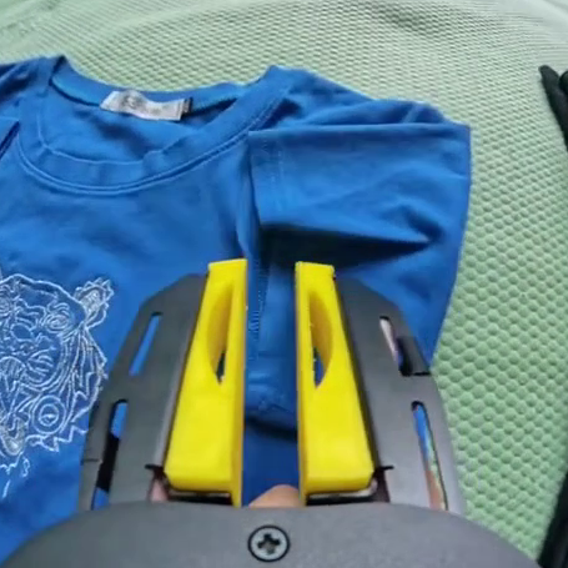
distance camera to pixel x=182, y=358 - 0.081 m.
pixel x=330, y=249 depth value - 0.158 m.
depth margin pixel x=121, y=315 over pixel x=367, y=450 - 0.089 m.
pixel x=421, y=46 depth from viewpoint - 0.221 m.
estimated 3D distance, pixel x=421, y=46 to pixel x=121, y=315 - 0.276 m.
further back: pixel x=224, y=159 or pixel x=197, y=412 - Pixel x=224, y=159.
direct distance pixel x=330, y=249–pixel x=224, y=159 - 0.075 m.
